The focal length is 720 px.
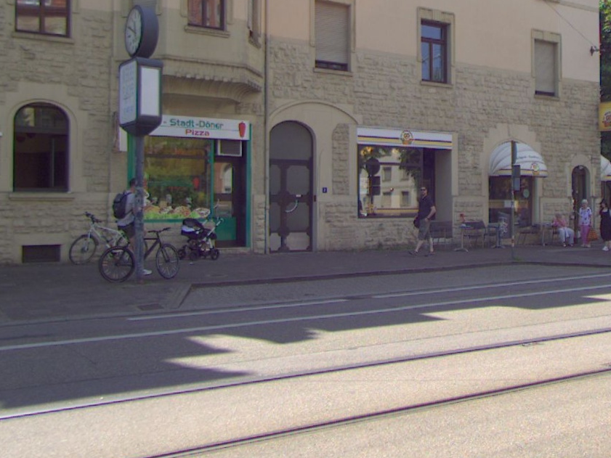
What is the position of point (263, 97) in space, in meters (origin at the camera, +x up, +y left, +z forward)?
(3.45, 1.11, 19.71)

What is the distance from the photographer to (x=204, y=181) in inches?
769

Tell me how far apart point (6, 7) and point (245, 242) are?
777 centimetres

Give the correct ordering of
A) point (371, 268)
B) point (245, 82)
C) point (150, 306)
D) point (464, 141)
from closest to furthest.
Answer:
point (150, 306) → point (371, 268) → point (245, 82) → point (464, 141)

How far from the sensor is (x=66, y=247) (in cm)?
1740

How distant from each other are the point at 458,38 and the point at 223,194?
937cm

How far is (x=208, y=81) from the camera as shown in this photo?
59.9 feet

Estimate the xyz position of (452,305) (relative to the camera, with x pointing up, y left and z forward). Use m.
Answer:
(-1.11, -2.23, 10.70)

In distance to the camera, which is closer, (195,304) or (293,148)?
(195,304)

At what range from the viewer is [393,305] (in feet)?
36.1

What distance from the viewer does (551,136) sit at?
2497cm

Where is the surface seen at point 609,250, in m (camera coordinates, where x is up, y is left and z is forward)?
(-0.63, -9.15, 20.66)

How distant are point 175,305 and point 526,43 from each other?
1751 centimetres

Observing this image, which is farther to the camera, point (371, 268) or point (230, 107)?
point (230, 107)

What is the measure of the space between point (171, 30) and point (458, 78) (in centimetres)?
984

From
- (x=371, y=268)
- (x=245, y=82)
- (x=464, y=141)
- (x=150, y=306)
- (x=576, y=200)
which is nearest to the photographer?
(x=150, y=306)

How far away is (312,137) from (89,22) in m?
6.47

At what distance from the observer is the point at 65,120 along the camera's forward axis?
17611 mm

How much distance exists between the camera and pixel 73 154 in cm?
1770

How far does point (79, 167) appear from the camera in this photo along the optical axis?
17.8 metres

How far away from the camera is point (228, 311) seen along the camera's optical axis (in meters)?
11.1

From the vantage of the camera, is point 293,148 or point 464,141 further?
point 464,141

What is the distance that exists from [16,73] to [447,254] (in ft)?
36.7
